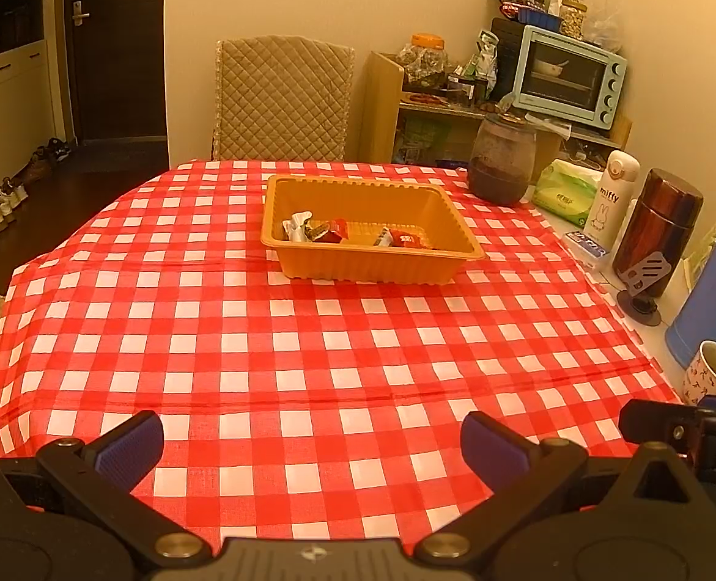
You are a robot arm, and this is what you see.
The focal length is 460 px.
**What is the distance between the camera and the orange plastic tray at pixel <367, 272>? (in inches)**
Approximately 22.4 inches

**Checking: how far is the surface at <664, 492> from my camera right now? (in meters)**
Approximately 0.073 meters

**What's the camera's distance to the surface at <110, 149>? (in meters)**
Approximately 2.832 meters

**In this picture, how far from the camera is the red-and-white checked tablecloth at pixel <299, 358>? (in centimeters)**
Approximately 46.4 centimeters

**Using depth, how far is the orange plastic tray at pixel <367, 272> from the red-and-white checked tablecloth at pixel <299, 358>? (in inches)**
Approximately 6.2 inches

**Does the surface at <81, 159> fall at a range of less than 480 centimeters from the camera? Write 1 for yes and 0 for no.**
1

